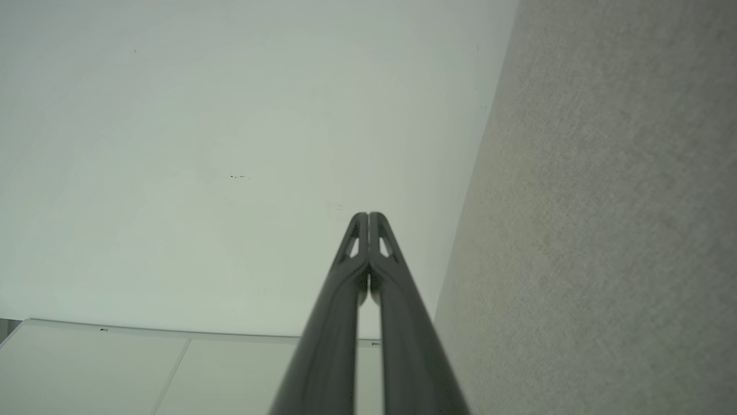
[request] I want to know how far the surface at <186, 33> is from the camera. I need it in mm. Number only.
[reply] 500
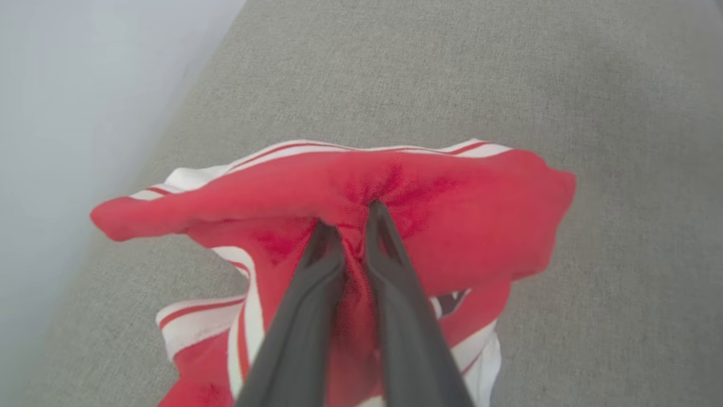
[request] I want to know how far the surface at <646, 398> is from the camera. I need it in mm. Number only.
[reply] 191
